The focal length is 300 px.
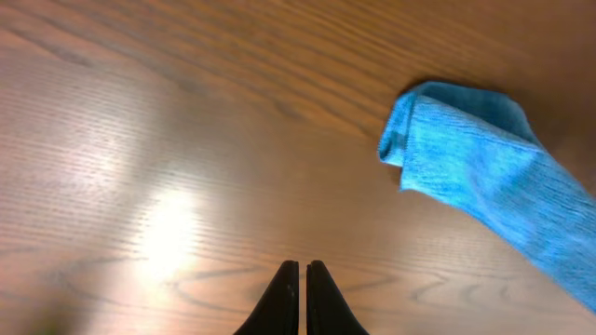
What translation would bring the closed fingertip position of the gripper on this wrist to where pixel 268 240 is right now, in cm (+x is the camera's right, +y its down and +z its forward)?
(-3.4, 4.7, 24.4)

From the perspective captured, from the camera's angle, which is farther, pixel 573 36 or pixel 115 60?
pixel 573 36

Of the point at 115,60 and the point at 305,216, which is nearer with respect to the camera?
the point at 115,60

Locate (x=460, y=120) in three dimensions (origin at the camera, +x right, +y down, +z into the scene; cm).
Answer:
(14.7, -4.4, 27.7)

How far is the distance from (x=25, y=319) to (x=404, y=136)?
0.434 m

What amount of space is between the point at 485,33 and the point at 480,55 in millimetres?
21

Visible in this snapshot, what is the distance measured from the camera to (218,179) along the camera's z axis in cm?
29.2

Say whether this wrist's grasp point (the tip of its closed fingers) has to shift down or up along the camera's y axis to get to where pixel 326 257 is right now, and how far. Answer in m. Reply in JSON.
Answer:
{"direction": "down", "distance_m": 0.075}

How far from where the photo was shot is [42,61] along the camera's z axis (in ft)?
0.720

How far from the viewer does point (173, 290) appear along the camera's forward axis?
0.340 meters

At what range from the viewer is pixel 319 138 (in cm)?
29.9

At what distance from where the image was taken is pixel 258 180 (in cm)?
30.4

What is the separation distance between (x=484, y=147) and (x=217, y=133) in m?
0.247

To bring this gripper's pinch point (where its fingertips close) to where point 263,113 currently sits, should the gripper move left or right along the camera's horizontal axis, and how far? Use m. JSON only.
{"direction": "left", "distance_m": 0.033}

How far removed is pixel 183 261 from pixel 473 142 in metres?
0.318

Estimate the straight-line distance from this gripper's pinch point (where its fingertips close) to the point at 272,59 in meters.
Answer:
0.206

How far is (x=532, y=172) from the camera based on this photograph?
0.270 meters

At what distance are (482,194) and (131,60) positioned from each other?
1.116 feet

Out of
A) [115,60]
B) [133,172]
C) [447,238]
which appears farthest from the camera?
[447,238]

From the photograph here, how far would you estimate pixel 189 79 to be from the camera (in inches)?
9.77

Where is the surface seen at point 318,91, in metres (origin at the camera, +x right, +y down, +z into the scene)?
(0.016, -0.070, 0.278)

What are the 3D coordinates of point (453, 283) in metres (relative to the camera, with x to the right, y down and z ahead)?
(0.234, 0.176, 0.458)

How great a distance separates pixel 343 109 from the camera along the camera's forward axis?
292 mm

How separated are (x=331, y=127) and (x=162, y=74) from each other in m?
0.155

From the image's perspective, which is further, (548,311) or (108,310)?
(548,311)

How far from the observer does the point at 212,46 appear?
242 millimetres

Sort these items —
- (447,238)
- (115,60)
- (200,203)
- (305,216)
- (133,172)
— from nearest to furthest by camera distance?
(115,60) → (133,172) → (200,203) → (305,216) → (447,238)
